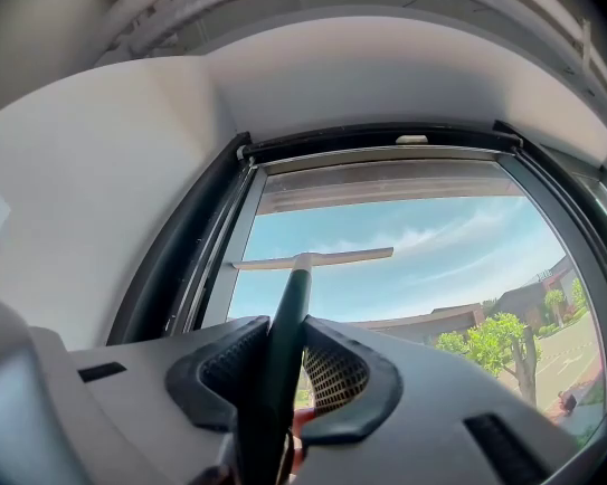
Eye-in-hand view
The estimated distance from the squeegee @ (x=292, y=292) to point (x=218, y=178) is 11.8 inches.
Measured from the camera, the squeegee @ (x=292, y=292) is 4.9 inches away.
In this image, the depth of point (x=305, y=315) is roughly 4.3 inches.
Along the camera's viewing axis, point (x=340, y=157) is 16.6 inches out.
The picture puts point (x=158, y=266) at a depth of 6.8 inches.
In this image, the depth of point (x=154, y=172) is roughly 7.6 inches.
